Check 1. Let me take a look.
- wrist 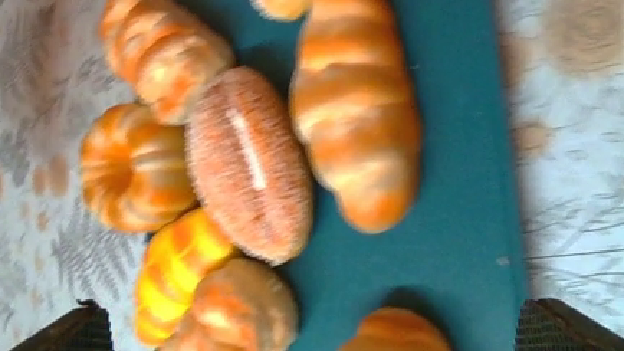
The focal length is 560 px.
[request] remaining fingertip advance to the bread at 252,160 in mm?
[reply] Around 180 millimeters.
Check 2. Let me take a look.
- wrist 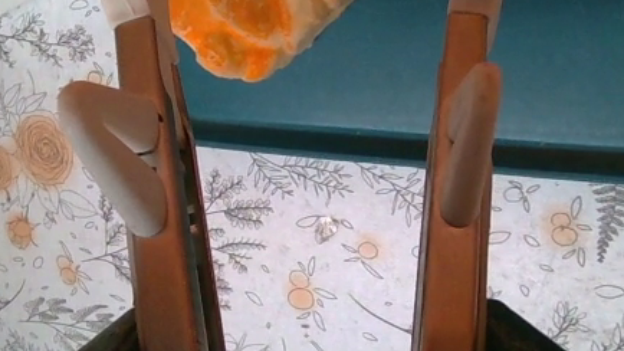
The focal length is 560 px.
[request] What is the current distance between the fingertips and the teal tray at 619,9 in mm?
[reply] Around 154 millimeters.
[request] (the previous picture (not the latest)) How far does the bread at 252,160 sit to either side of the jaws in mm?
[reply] 29 millimeters to the left.
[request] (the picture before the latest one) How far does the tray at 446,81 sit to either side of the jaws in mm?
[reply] 65 millimeters to the right.
